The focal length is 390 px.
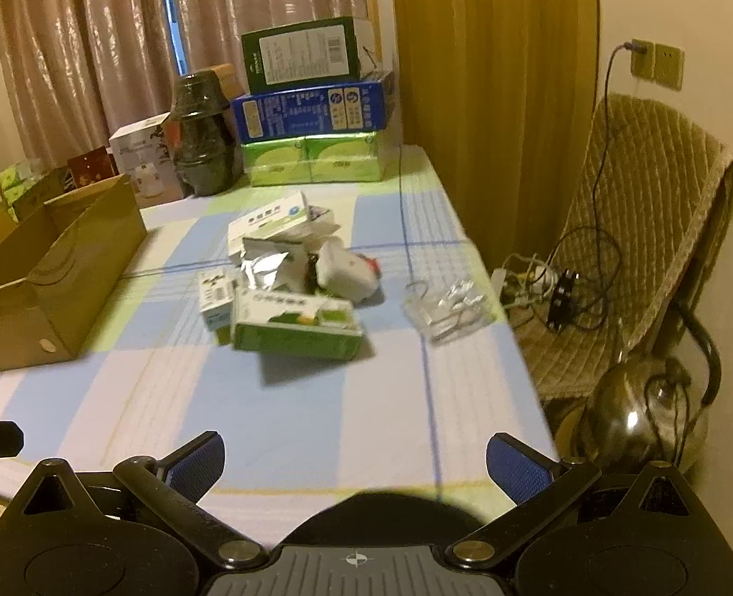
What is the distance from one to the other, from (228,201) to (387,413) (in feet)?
1.897

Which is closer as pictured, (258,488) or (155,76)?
(258,488)

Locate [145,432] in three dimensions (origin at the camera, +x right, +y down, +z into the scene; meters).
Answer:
(-0.205, 0.121, 0.316)

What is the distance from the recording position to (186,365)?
388mm

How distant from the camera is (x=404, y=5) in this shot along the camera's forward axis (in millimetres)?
699

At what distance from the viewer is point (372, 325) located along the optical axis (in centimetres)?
41.5

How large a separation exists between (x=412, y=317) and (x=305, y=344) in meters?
0.126

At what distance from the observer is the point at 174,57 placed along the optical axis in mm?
1359

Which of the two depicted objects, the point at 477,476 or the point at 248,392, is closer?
the point at 477,476

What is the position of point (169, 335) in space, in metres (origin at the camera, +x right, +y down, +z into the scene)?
(-0.232, 0.040, 0.432)

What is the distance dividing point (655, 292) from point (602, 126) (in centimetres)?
39.4

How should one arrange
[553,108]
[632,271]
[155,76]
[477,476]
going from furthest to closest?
1. [155,76]
2. [553,108]
3. [632,271]
4. [477,476]

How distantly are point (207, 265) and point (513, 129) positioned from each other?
30.28 inches

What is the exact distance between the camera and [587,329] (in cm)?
83.3

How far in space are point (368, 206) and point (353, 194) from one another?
0.060 metres

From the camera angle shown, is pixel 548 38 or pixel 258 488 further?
pixel 548 38

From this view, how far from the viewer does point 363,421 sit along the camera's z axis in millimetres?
319

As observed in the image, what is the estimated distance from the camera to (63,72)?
127.3 centimetres

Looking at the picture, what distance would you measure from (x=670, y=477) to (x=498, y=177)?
99.4 centimetres

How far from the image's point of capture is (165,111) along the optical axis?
152.4 centimetres

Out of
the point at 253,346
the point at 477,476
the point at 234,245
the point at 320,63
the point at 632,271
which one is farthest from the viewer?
the point at 632,271

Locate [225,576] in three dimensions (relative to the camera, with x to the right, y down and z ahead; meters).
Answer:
(-0.021, 0.040, 0.045)

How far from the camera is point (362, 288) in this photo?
0.428 meters
